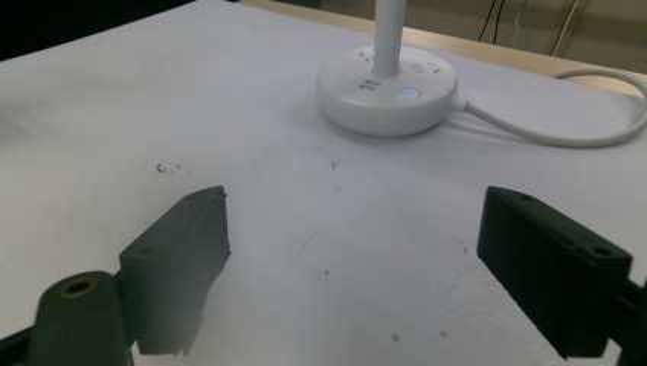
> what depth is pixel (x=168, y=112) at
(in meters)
0.306 meters
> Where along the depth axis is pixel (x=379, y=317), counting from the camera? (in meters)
0.158 meters
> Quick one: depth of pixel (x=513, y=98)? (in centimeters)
29.1 centimeters
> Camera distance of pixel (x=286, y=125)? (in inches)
11.0 inches
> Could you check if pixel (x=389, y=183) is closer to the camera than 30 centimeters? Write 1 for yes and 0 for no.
1
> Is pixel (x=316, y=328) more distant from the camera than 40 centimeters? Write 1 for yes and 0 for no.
0
